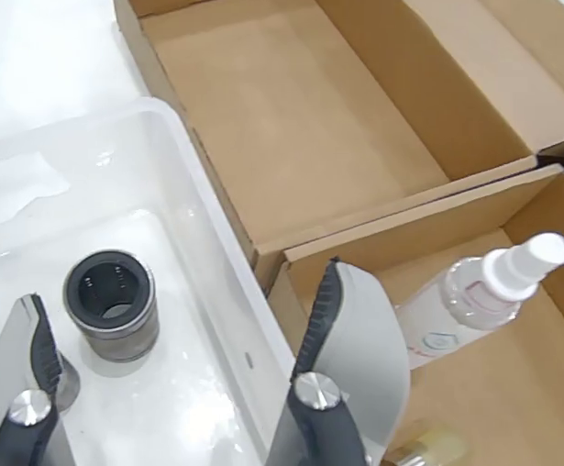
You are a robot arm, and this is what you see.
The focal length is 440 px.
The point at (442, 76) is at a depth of 38.6 centimeters.
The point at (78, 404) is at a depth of 25.7 centimeters.
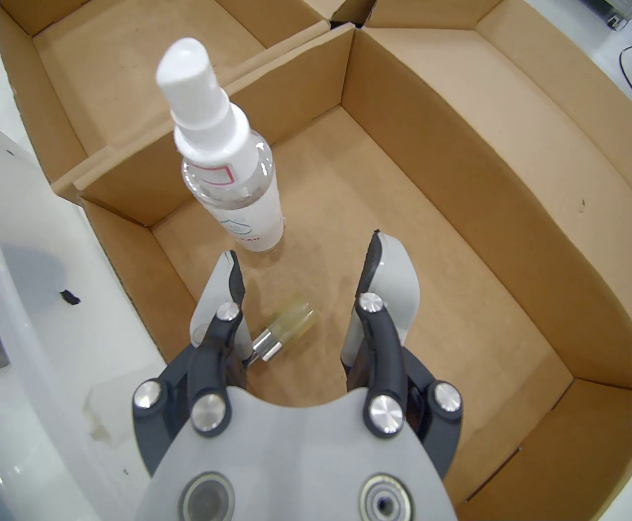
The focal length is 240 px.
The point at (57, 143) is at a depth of 16.9 centimeters.
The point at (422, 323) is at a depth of 17.9 centimeters.
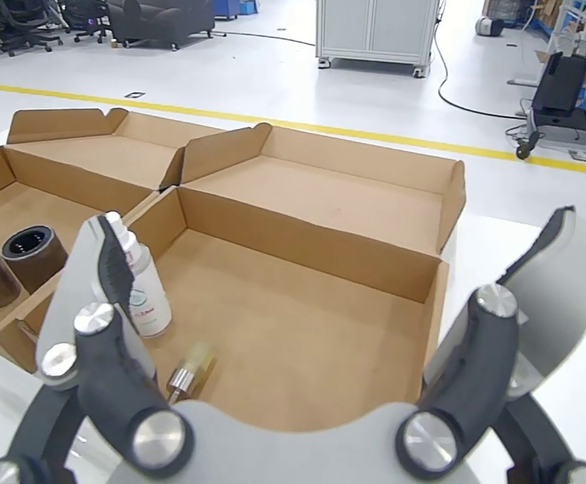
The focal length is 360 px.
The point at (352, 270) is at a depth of 40.9 centimeters.
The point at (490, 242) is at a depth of 47.9 centimeters.
